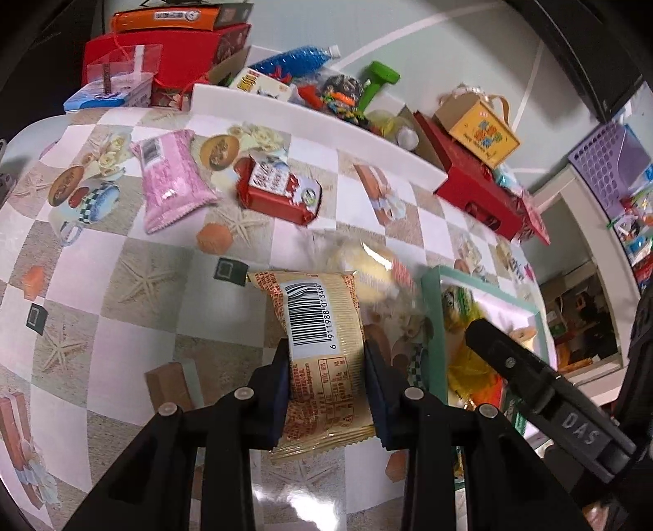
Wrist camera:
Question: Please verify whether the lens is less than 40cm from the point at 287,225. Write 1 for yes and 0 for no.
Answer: 1

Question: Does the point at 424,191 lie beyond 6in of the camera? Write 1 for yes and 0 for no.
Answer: 1

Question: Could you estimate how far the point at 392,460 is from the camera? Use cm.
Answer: 16cm

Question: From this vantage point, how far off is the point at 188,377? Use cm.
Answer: 13cm

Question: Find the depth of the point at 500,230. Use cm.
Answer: 54cm

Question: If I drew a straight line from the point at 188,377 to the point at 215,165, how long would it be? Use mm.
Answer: 188mm

